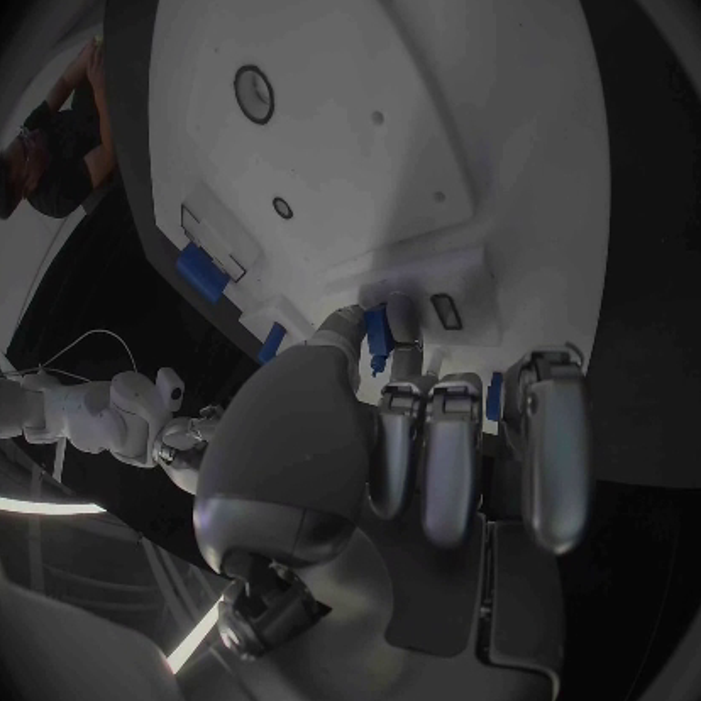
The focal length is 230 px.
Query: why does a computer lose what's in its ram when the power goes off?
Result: ordinary ram is volatile, so it needs constant power to hold its data.
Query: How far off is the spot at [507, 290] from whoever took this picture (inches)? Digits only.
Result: 3.7
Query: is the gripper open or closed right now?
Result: it's partly closed, with the thumb and a finger pinched together.
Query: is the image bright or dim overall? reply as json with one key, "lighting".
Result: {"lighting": "dim"}
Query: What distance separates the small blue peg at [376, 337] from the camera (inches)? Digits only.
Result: 5.2
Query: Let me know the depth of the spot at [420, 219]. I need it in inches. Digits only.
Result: 3.3
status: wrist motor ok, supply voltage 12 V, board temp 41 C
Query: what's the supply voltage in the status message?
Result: 12 V
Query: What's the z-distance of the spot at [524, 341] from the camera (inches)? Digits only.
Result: 4.3
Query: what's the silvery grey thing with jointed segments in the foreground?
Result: a robot hand
